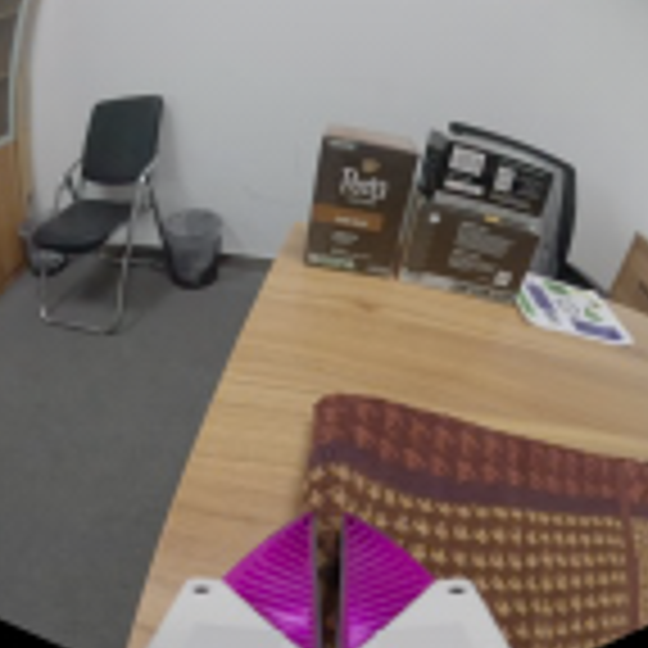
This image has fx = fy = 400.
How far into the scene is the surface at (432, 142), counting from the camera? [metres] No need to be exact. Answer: Around 0.38 m
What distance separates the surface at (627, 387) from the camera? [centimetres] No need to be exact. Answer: Around 35 cm
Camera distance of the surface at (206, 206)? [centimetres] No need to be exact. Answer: Around 163 cm
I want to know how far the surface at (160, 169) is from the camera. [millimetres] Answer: Around 1534 mm
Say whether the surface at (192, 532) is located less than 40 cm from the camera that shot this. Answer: Yes
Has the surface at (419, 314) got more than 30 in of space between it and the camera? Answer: No
